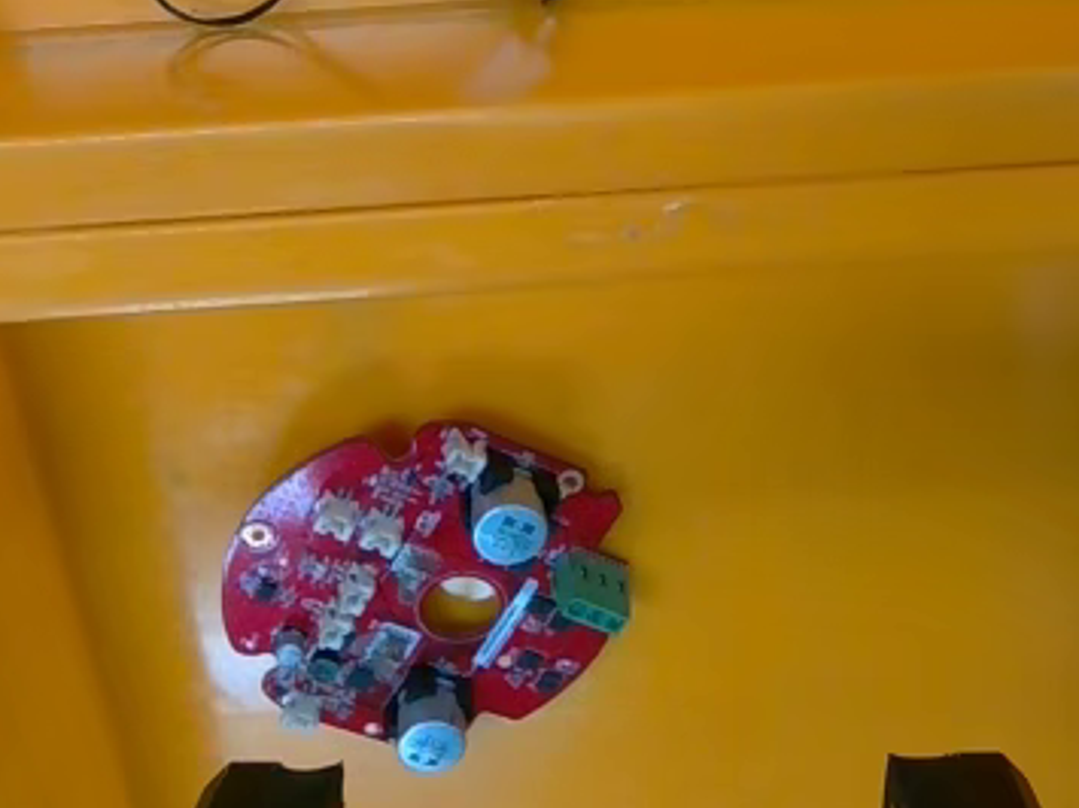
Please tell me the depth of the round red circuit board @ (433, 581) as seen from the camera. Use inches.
10.7in
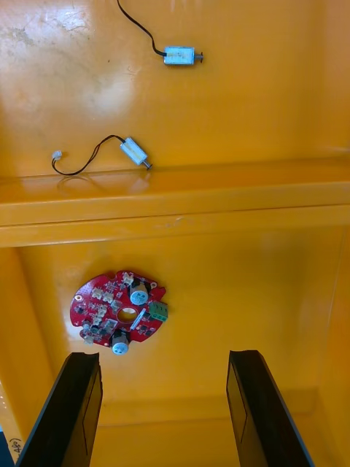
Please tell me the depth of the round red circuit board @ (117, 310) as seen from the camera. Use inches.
10.7in
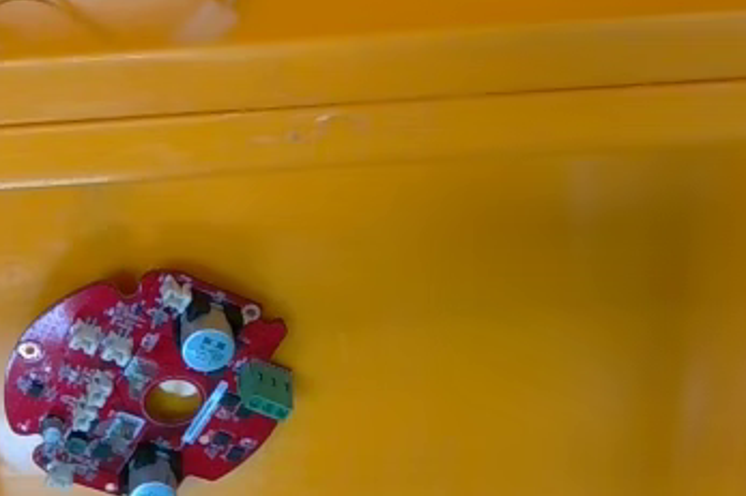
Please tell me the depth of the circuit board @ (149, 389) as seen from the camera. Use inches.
10.7in
